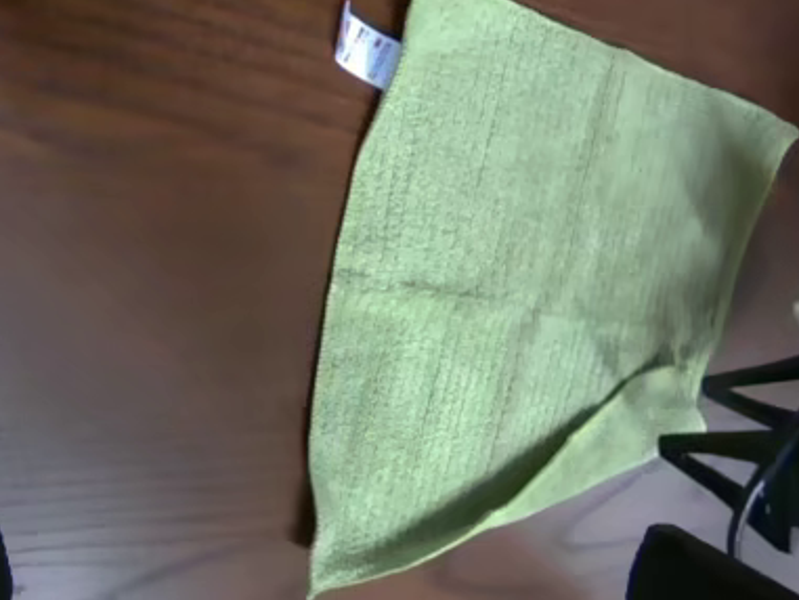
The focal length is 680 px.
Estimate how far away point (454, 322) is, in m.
0.365
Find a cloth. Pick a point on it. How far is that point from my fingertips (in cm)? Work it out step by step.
Where the fingertips would meet: pixel (304, 557), depth ≈ 9.5 cm
Cloth: pixel (565, 170), depth ≈ 37.8 cm
Ahead = object depth - fingertip depth = 37.8 - 9.5 = 28.3 cm
Right of the fingertips ≈ 14.2 cm
Down from the fingertips ≈ -11.4 cm
Total distance = √(ahead² + right² + down²) = √(28.3² + 14.2² + (-11.4)²) = 33.7 cm
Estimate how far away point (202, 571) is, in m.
0.329
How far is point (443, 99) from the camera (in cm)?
33.0
